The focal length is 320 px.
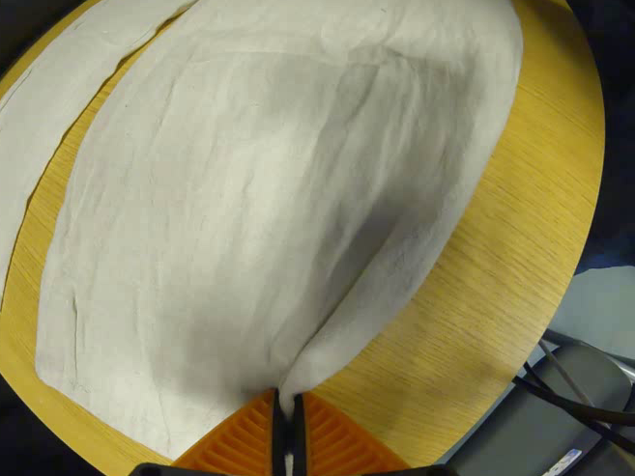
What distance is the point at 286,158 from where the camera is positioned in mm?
129

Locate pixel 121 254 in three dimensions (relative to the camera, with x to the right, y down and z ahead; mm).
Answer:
(-96, 7, 130)

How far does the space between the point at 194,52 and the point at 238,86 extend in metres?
0.05

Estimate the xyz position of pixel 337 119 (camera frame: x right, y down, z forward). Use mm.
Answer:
(10, -61, 130)

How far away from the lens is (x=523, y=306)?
0.12 meters

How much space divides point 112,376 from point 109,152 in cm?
14.1

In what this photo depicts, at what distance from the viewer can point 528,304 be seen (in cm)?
11.5

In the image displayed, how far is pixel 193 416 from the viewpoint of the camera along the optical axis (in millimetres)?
118

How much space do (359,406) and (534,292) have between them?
0.10 m

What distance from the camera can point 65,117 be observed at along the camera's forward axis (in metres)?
0.15

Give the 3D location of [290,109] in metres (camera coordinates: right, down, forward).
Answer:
(-0.011, -0.068, 0.133)

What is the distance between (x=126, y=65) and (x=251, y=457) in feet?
0.86

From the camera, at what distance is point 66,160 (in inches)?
5.77

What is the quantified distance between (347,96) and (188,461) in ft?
0.58

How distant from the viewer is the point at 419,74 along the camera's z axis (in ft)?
0.43

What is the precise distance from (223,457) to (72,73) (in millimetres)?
310

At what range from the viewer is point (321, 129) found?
130 millimetres

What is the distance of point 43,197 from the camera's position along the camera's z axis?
144 millimetres
